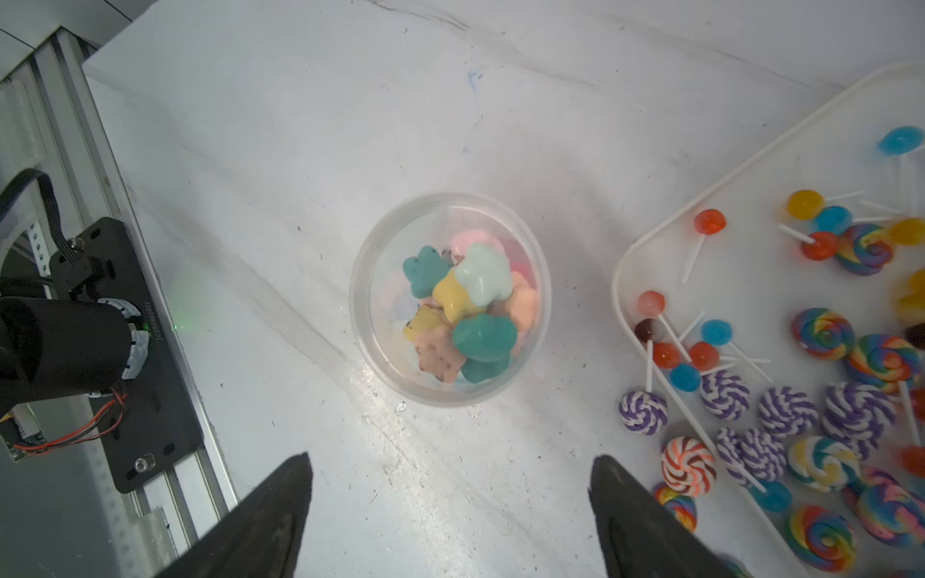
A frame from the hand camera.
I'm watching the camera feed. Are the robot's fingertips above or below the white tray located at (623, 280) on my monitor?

below

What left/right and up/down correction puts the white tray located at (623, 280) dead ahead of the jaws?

10.7cm right / 0.2cm up

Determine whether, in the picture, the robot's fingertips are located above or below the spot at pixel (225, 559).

above

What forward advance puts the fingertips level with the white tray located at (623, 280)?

around 12.0cm

